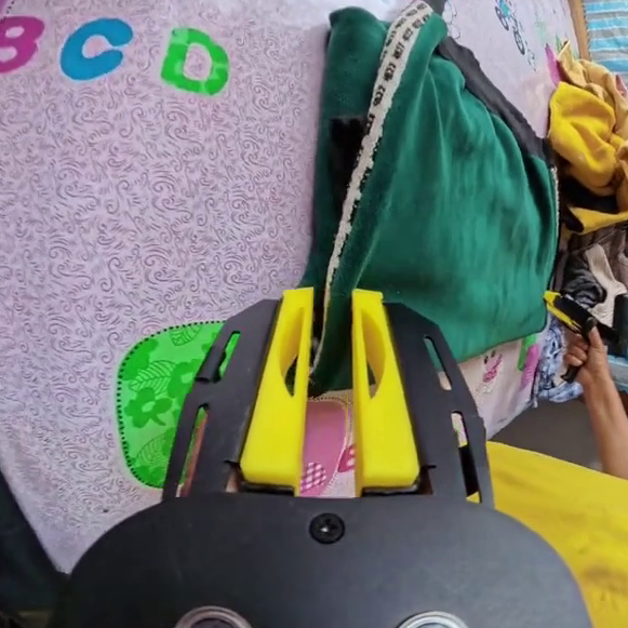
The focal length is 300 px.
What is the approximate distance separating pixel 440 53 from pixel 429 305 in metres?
0.253

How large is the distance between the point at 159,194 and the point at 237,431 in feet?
0.453

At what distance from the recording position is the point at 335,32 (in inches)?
6.57

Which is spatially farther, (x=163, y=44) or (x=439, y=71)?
(x=439, y=71)

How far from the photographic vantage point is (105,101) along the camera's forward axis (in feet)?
0.376

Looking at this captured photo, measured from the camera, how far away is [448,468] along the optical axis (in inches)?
2.46

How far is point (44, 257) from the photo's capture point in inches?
4.79

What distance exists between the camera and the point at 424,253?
230mm

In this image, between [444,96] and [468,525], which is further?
[444,96]

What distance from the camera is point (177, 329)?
178 mm

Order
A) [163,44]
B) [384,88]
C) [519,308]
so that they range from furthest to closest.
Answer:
[519,308] > [384,88] > [163,44]

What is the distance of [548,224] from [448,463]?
0.521 meters

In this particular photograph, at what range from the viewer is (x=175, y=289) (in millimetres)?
170

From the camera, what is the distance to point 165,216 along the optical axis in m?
0.154

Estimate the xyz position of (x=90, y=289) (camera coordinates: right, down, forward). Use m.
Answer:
(-0.119, -0.012, 0.136)

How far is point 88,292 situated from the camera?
13.6 cm

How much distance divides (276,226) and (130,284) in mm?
105

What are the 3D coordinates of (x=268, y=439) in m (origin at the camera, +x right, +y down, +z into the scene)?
(-0.011, 0.031, 0.071)

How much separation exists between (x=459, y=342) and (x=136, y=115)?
343mm

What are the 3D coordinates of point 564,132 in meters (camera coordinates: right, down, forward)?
(0.568, -0.401, 0.467)

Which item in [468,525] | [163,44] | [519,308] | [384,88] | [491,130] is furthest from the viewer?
[519,308]

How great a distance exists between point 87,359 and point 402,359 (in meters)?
0.162

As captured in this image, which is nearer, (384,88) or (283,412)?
(283,412)
